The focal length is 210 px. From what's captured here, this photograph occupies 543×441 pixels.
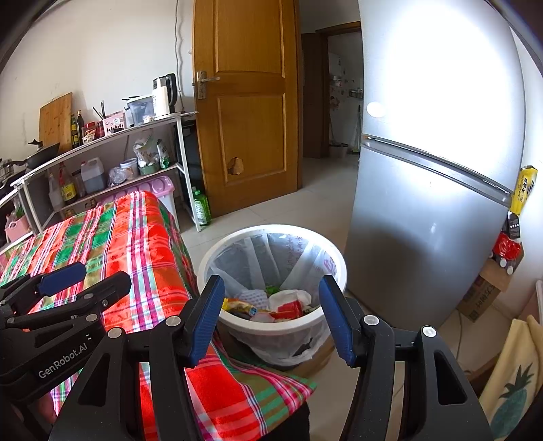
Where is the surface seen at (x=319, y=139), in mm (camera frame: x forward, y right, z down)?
(2754, 707, -1273)

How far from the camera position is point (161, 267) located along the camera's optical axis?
0.268m

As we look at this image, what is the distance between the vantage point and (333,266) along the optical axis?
351mm

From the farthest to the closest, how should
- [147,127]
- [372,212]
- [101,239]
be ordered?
[147,127], [372,212], [101,239]

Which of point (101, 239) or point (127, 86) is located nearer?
point (101, 239)

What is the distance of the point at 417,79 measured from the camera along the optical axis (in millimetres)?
312

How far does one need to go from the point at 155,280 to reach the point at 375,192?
60.1 centimetres

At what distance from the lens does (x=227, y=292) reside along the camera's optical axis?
0.403 meters

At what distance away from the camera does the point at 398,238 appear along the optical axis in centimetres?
53.6

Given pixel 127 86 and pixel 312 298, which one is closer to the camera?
pixel 312 298

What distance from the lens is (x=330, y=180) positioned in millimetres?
2046

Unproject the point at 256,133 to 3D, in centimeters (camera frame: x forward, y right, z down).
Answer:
(132.5, -9.5, -65.1)

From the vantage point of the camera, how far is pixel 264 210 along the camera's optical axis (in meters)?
1.505

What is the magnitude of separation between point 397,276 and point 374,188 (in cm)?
29.1

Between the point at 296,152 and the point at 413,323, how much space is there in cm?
143.3

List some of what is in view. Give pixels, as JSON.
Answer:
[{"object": "cardboard box", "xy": [482, 299]}]

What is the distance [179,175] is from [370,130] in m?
1.347

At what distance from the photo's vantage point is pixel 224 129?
1.191m
